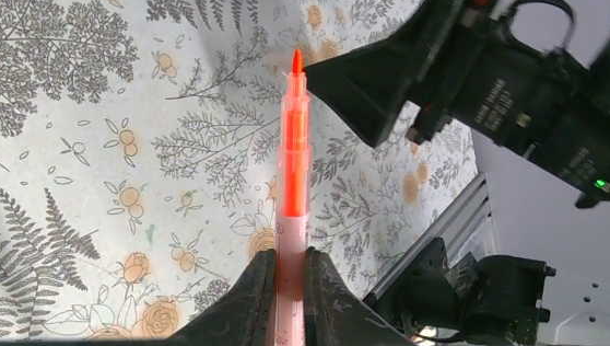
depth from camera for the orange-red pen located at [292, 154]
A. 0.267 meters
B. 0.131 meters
B
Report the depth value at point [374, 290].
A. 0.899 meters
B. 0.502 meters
B
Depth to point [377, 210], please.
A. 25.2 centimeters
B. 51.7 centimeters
B
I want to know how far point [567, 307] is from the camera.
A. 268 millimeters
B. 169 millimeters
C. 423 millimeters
C
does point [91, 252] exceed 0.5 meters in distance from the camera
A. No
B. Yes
A
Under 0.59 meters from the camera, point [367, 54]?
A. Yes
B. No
A
